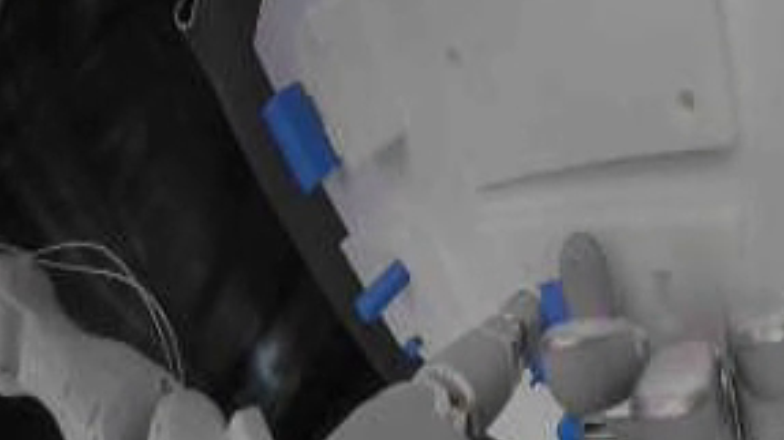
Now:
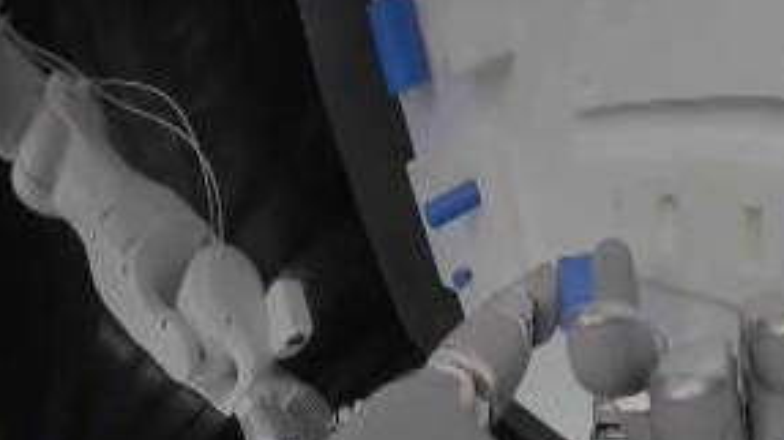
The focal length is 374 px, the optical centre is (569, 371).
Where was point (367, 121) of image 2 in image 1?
[300, 201]
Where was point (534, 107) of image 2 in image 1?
[435, 184]
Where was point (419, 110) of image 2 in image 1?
[340, 191]
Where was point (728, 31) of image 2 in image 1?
[598, 81]
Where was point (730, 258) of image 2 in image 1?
[650, 318]
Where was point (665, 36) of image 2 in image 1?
[534, 100]
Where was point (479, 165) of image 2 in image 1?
[401, 245]
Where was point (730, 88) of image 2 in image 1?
[613, 147]
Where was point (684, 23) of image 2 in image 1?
[550, 81]
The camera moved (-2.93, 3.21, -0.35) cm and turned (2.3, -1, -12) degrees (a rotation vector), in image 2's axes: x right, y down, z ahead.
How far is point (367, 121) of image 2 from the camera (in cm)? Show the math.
Match in image 1: (300, 201)
Lens distortion: too large to triangulate
Depth ≈ 36.8 cm
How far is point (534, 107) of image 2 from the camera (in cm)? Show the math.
Match in image 1: (435, 184)
Lens distortion: too large to triangulate
Depth ≈ 18.1 cm
